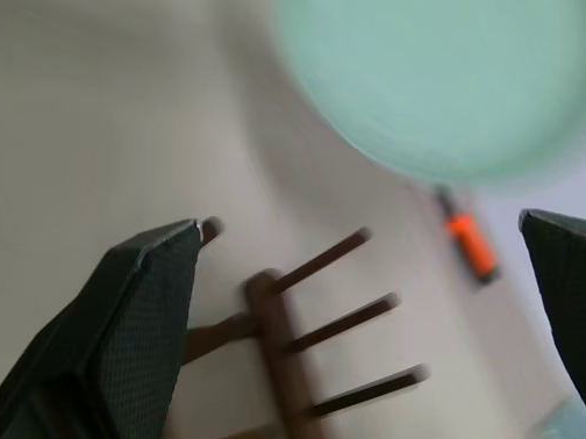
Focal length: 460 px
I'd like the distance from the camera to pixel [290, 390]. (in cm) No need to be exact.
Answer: 26 cm
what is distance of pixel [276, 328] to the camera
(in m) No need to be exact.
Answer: 0.27 m
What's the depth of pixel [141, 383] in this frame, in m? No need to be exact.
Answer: 0.07 m
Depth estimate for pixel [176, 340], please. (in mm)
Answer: 87 mm
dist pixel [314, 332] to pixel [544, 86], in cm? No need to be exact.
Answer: 20 cm
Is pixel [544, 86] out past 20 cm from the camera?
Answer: Yes
